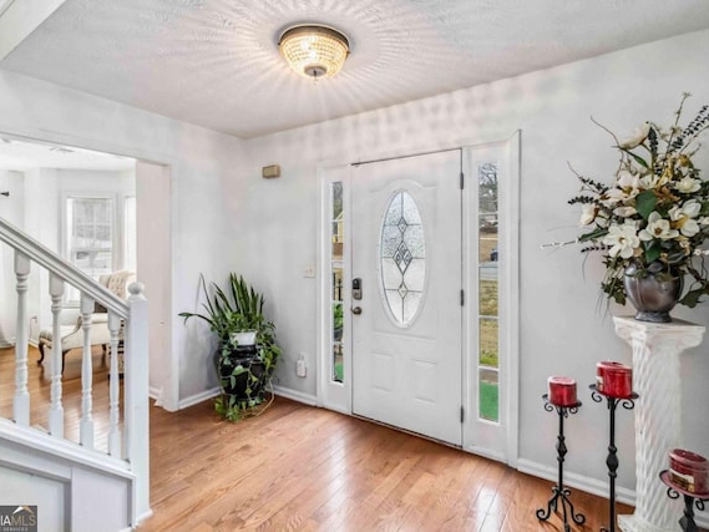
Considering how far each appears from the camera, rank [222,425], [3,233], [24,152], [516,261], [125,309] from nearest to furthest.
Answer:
1. [3,233]
2. [125,309]
3. [516,261]
4. [222,425]
5. [24,152]

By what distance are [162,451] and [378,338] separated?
1.65m

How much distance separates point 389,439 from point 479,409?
0.67 metres

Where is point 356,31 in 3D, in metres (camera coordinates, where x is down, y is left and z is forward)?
(-1.15, -0.01, 1.89)

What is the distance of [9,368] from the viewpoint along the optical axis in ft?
13.7

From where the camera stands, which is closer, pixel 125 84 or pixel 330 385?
pixel 125 84

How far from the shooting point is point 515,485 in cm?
217

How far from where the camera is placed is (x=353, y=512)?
195 centimetres

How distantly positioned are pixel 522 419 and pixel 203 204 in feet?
9.82

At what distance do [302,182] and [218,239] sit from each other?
3.17ft

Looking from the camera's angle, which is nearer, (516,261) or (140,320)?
(140,320)

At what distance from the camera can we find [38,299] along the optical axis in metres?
5.14

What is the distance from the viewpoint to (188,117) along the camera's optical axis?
3129mm

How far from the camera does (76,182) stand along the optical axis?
17.2 feet

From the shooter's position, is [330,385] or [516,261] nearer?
[516,261]

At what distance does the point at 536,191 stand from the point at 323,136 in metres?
1.74

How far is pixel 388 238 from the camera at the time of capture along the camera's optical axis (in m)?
2.90

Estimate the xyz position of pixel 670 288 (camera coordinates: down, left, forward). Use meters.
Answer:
(0.09, -1.28, 1.56)

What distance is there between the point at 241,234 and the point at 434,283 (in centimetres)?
200

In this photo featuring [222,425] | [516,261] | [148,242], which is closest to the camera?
[516,261]

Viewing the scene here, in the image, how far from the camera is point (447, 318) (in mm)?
2620

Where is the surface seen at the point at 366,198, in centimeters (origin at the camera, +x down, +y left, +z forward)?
(-52, -10, 298)

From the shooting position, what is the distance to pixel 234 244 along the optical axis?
3.70 m
